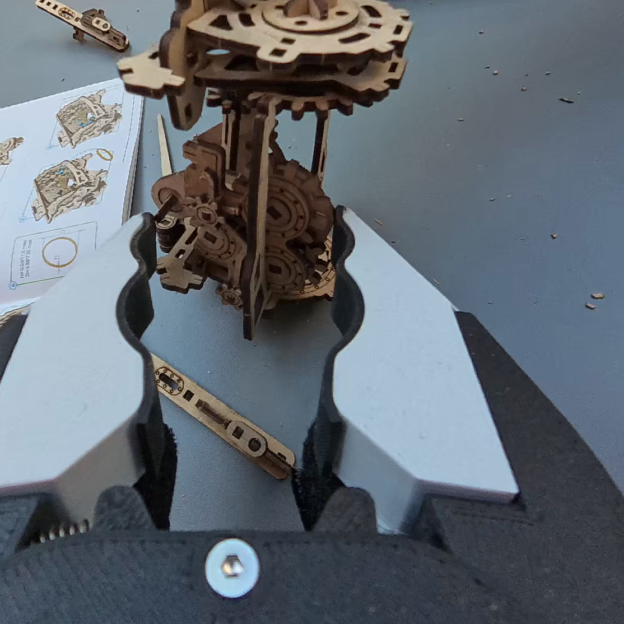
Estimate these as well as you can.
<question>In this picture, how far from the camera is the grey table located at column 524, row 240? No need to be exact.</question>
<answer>7 in</answer>
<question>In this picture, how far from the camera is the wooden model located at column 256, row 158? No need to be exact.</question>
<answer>4 in</answer>
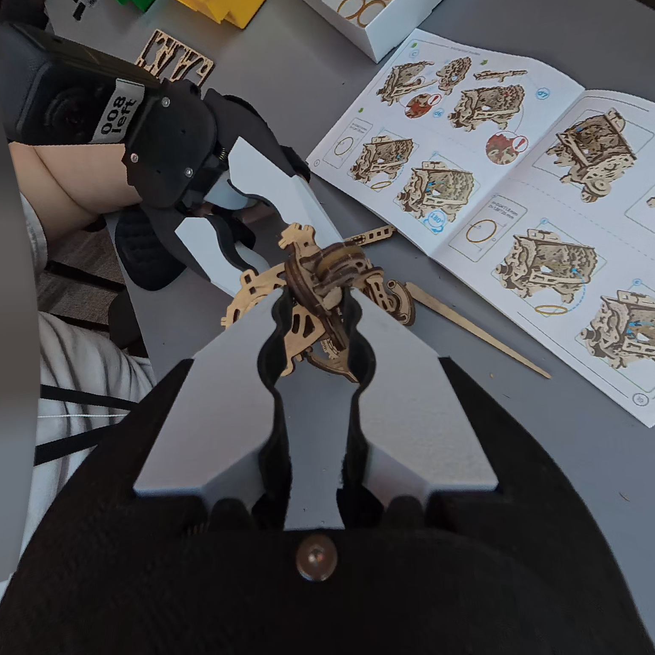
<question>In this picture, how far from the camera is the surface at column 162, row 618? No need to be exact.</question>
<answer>2 in</answer>
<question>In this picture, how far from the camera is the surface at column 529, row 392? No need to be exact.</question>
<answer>8 in</answer>
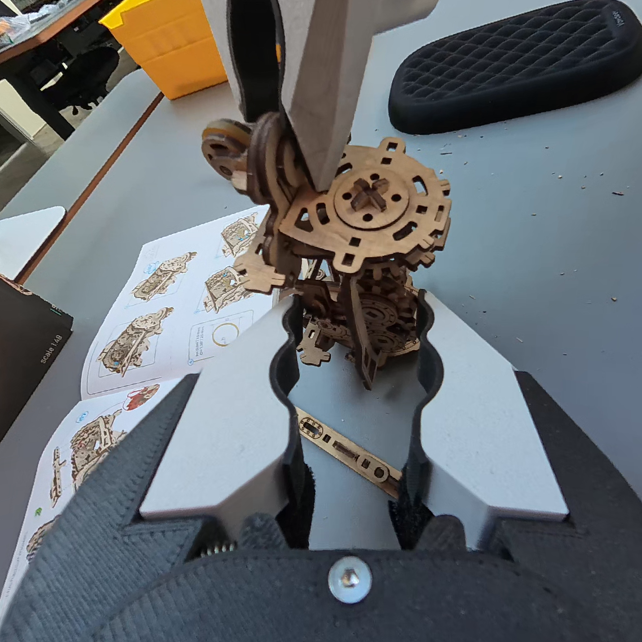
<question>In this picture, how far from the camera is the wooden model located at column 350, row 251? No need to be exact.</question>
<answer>4 in</answer>
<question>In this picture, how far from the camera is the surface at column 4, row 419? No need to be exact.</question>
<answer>11 in</answer>
